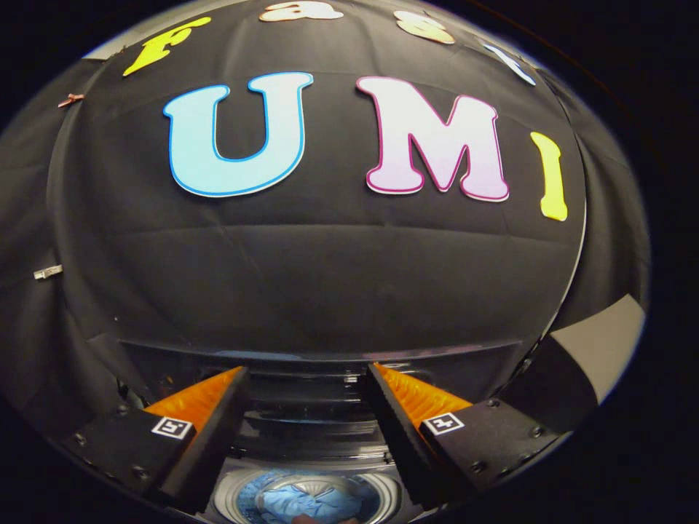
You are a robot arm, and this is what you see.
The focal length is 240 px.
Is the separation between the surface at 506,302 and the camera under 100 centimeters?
yes
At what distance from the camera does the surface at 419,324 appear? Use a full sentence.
The surface at 419,324 is at a depth of 52.9 centimeters.
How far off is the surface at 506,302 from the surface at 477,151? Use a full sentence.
The surface at 506,302 lies at a distance from the surface at 477,151 of about 44.6 centimeters.
